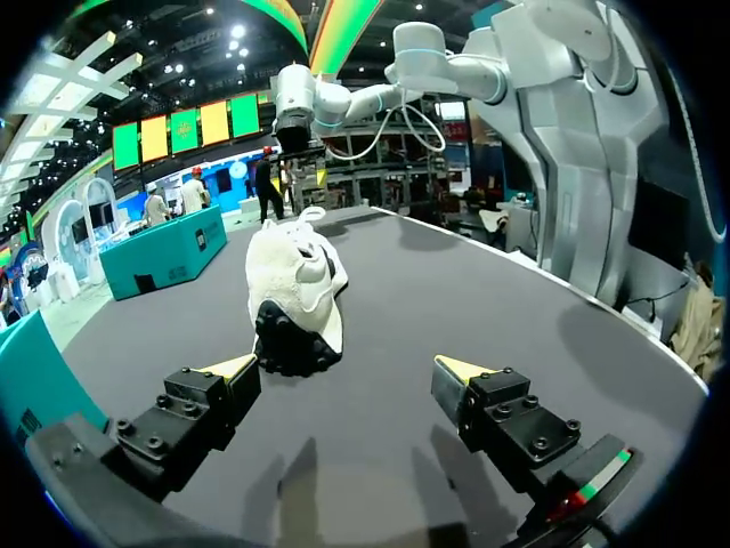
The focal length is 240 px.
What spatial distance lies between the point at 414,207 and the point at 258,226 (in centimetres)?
230.5

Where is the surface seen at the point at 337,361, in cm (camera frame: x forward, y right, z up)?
(21.5, -1.9, -8.2)

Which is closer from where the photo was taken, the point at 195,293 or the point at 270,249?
the point at 270,249

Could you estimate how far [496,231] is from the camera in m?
2.010

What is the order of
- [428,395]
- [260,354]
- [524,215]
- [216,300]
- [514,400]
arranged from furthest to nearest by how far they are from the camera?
[524,215]
[216,300]
[260,354]
[428,395]
[514,400]

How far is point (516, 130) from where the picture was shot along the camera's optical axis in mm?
457

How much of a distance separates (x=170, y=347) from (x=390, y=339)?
289mm

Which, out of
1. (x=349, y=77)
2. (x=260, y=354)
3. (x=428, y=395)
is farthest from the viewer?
(x=349, y=77)

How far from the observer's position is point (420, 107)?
2286mm

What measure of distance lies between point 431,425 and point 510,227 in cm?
127.3

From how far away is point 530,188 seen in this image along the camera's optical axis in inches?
39.20

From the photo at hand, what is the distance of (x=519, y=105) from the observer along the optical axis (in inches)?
15.82

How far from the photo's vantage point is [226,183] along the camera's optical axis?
4798 mm

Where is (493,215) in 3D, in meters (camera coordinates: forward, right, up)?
(2.123, 1.381, 0.589)

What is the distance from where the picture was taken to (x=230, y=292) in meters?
0.386

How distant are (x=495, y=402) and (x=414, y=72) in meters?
0.585

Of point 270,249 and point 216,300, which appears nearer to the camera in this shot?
point 270,249

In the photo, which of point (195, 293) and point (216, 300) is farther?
point (195, 293)

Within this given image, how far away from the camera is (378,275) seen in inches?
15.11

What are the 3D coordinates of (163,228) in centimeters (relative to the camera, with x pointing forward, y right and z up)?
(40.2, -42.8, 9.8)

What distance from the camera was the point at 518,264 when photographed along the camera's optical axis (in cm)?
36.3

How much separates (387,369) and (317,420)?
0.250 feet

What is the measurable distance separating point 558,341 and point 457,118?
533.6 cm
